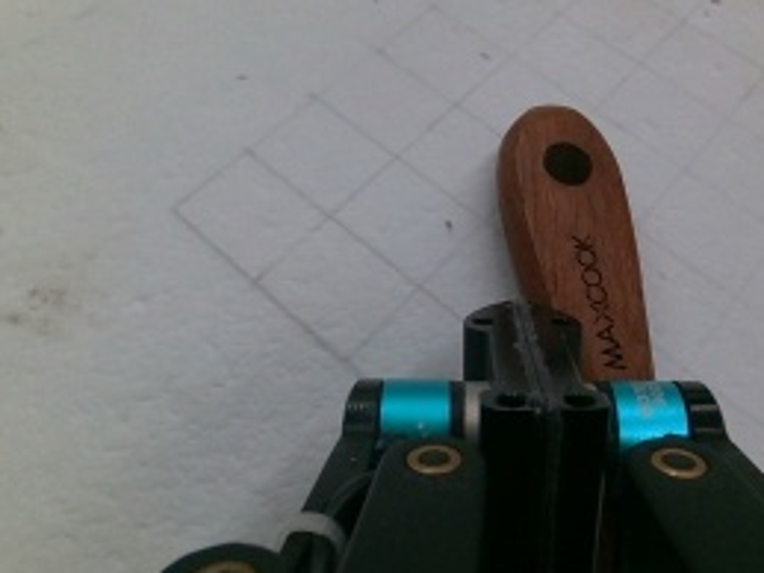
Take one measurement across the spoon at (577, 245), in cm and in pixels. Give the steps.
True size ≈ 1.9 cm
Edge pixels: (514, 260), (631, 233)
Size in pixels = sqrt((631 - 514)^2 + (260 - 233)^2) = 120 px
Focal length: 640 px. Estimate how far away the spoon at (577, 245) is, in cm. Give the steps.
Distance = focal length * true size / size in pixels = 640 * 1.9 / 120 = 10.1 cm
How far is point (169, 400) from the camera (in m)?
0.108
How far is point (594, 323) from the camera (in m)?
0.095
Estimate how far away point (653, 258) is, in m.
0.126
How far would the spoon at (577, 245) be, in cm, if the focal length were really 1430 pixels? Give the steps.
Distance = focal length * true size / size in pixels = 1430 * 1.9 / 120 = 22.6 cm
